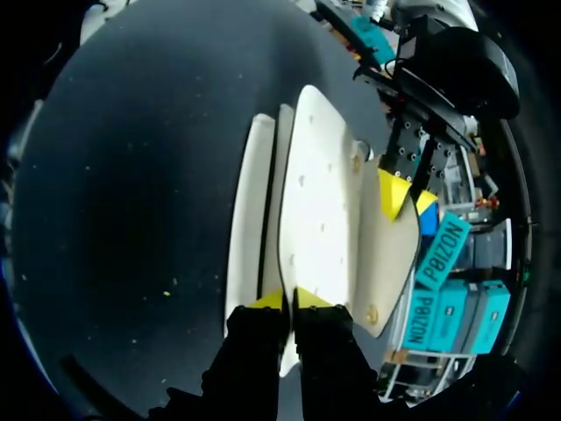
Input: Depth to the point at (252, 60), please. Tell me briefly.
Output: About 14.6 cm from the camera.
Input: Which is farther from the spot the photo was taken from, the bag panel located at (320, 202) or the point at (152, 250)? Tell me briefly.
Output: The farther one is the bag panel located at (320, 202).
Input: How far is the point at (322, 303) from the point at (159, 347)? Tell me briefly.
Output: Roughly 11.2 cm.
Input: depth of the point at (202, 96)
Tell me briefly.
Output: That's 11.2 cm.
